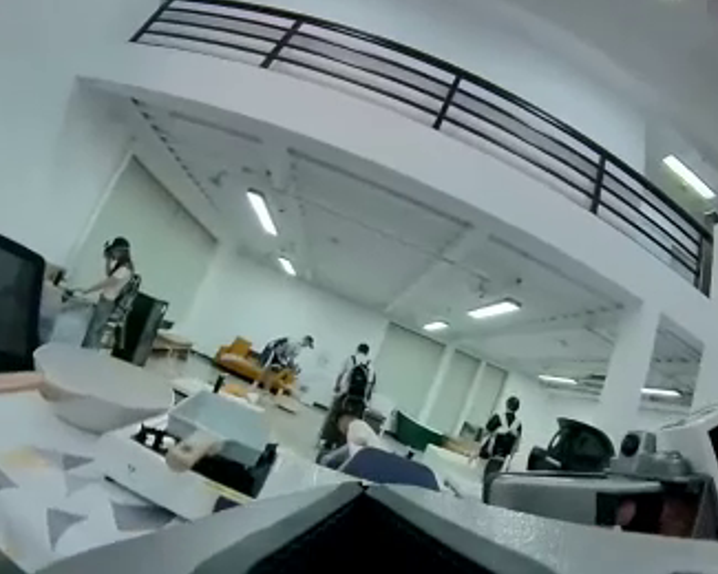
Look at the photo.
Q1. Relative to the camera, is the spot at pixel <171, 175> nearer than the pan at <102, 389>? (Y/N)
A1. N.

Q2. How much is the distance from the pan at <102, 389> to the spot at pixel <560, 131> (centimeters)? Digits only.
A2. 342.4

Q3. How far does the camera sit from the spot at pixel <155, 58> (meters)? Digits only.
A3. 2.278

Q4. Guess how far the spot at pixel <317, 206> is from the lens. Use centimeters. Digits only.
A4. 384.2

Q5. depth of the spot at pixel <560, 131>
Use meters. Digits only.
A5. 2.574

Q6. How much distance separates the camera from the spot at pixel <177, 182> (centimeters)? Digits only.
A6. 428.6

